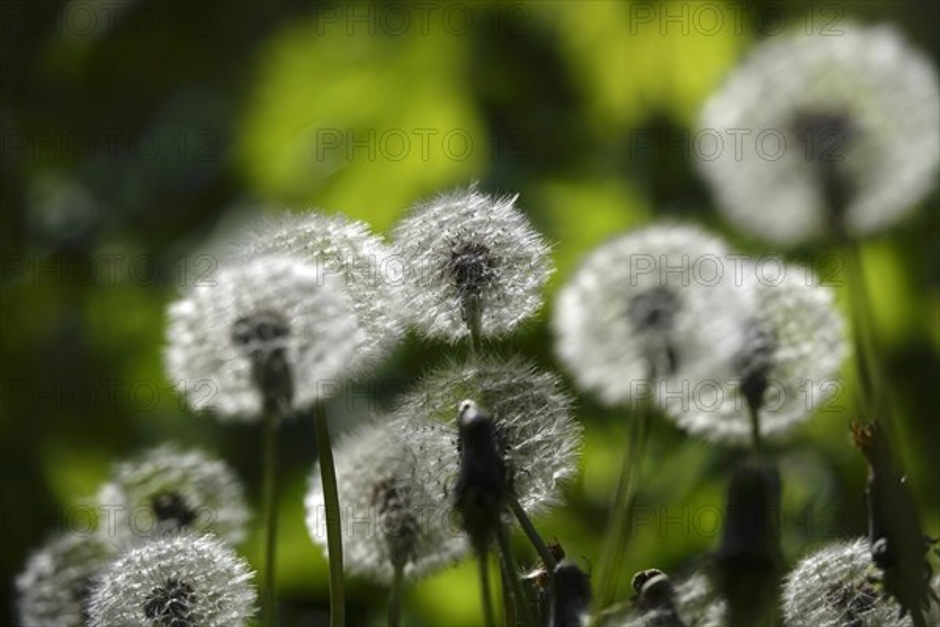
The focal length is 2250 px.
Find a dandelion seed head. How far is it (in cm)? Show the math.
Position in the image: (649, 312)
Endpoints: (561, 359), (732, 267)
Size in pixels = sqrt((732 - 561)^2 + (359 - 267)^2) = 194 px
Actual size: about 4.8 cm
Depth = focal length * actual size / size in pixels = 2250 * 4.8 / 194 = 55.7 cm
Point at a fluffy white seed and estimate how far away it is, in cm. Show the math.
Position in the image: (248, 300)
Endpoints: (166, 361), (351, 309)
Size in pixels = sqrt((351 - 166)^2 + (361 - 309)^2) = 192 px
Actual size: about 4.3 cm
Depth = focal length * actual size / size in pixels = 2250 * 4.3 / 192 = 50.4 cm
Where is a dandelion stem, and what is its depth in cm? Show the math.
Position in the image: (622, 508)
Endpoints: (599, 610), (646, 400)
Size in pixels = sqrt((646 - 599)^2 + (610 - 400)^2) = 215 px
Actual size: about 4.4 cm
Depth = focal length * actual size / size in pixels = 2250 * 4.4 / 215 = 46.0 cm
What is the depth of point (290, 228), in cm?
54.2
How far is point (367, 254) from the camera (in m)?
0.521
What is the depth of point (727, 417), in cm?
55.4
